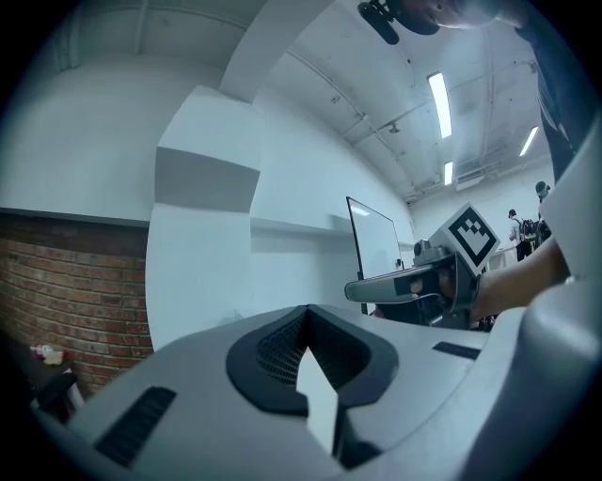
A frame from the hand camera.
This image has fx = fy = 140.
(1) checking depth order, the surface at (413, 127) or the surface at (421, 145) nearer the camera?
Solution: It looks like the surface at (413, 127) is nearer.
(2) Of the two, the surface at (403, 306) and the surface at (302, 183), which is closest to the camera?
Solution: I'd say the surface at (403, 306).
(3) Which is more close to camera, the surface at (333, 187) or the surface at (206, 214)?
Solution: The surface at (206, 214) is in front.
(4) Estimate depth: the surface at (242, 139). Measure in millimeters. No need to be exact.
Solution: The surface at (242, 139) sits about 530 mm away.
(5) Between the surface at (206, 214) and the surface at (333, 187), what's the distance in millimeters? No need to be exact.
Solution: roughly 1079 mm
